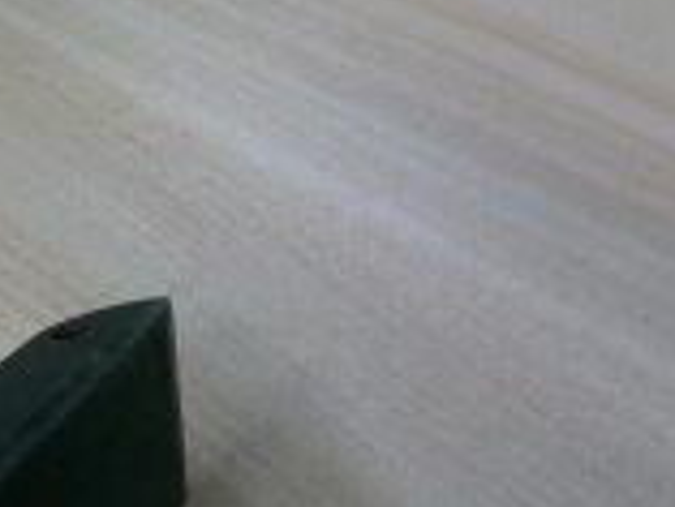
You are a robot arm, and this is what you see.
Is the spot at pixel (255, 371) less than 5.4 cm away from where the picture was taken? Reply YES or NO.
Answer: NO.
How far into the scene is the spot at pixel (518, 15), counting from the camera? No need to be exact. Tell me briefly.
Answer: About 13 cm.
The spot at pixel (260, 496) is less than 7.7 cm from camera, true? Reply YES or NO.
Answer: NO.
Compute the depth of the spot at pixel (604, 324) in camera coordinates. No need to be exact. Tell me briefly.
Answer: Somewhere near 11 cm.
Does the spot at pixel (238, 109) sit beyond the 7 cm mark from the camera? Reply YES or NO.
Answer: YES.
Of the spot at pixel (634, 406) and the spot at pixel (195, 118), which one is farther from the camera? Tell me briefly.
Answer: That's the spot at pixel (195, 118).
